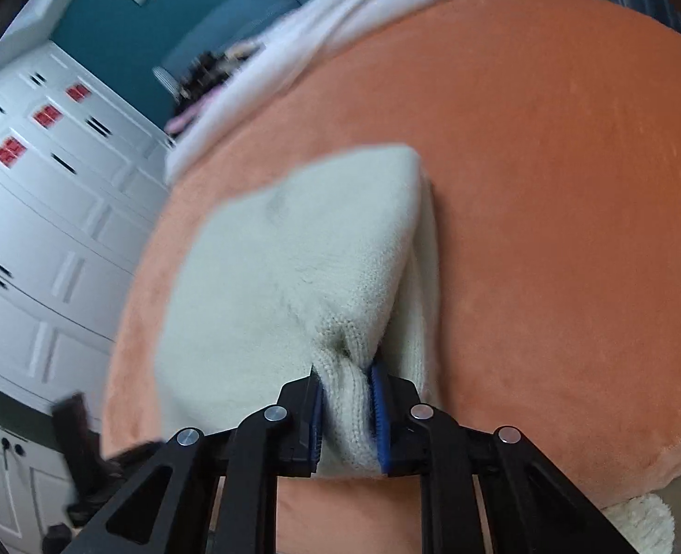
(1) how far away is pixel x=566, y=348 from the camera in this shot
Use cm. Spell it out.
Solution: twelve centimetres
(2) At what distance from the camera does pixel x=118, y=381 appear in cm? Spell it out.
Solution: forty-eight centimetres
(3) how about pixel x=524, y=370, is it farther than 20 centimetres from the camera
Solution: no
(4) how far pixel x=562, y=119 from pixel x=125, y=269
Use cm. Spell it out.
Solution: one hundred seventy centimetres
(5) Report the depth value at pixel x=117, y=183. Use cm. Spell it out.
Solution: one hundred twenty-nine centimetres
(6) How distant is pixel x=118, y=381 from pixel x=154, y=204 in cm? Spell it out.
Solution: one hundred forty-four centimetres
